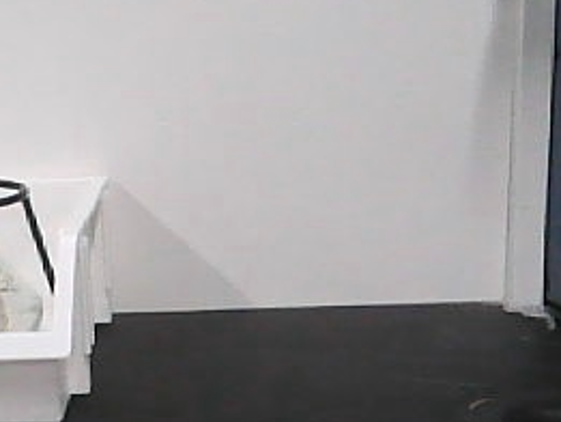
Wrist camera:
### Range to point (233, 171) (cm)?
Its depth is about 83.4 cm.

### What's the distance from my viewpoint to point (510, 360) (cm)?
It's roughly 74.3 cm from the lens.

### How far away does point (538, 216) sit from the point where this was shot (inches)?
33.1 in, roughly.

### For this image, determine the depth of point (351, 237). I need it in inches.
It's about 33.6 in away.

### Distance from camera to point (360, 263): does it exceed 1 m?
no

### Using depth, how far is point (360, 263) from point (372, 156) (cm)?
Roughly 8.8 cm in a straight line.

